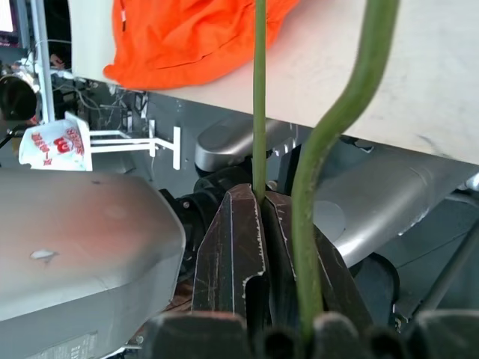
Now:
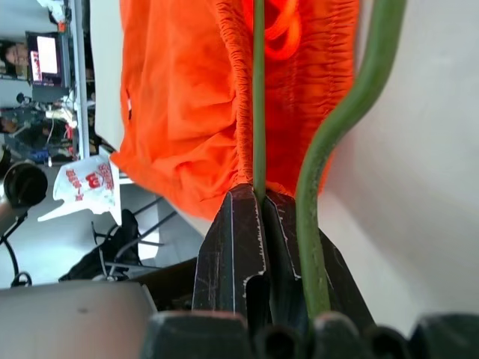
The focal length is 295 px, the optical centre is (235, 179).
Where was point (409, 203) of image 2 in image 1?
hidden
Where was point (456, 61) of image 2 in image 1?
out of view
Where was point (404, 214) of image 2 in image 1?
hidden
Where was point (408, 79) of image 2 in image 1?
out of view
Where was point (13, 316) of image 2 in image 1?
[32, 182]
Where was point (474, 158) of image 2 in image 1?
out of view
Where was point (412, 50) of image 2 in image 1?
out of view
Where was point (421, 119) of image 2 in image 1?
out of view
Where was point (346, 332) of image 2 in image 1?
on the gripper
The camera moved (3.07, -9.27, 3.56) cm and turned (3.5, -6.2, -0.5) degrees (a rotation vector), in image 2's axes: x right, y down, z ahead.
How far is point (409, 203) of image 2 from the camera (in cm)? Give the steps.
Same point in image 1: hidden, so can't triangulate
Depth by eye ~ 12.6 cm
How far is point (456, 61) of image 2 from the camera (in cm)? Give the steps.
Same point in image 1: out of view, so can't triangulate
Depth by eye ~ 10.5 cm
